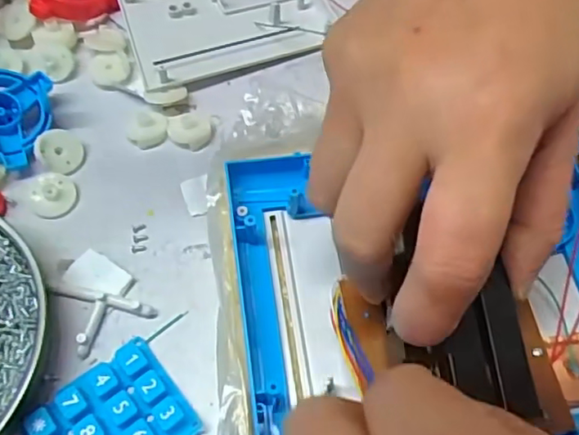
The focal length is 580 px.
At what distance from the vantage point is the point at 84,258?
0.891ft

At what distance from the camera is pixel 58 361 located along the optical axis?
254mm

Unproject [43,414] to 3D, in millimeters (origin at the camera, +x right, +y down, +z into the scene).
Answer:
(-98, 79, 233)

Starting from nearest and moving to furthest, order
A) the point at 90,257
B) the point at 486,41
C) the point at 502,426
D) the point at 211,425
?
the point at 502,426 < the point at 486,41 < the point at 211,425 < the point at 90,257

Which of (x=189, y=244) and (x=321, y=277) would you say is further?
(x=189, y=244)

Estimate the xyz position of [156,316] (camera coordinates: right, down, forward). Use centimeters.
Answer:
(-6.0, 4.5, 26.4)

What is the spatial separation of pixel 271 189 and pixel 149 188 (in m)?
0.074

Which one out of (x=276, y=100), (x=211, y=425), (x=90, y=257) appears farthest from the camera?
(x=276, y=100)

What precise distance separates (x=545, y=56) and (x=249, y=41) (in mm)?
217

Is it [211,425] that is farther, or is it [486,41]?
[211,425]

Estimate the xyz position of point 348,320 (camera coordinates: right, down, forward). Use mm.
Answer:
(23, 40, 224)

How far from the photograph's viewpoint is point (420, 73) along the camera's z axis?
0.526 ft

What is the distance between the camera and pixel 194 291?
27.0cm

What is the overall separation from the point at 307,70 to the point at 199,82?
2.49 inches

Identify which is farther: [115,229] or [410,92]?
[115,229]

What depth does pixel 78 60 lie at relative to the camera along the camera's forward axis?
33.9 cm

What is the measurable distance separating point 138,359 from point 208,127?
0.131m

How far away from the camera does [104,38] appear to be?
0.339 meters

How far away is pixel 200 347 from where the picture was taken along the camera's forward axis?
0.258 metres

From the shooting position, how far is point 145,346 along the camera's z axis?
0.839 ft

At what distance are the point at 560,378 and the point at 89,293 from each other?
202 millimetres

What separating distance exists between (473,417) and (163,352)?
0.169 m

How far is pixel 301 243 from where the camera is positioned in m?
0.253
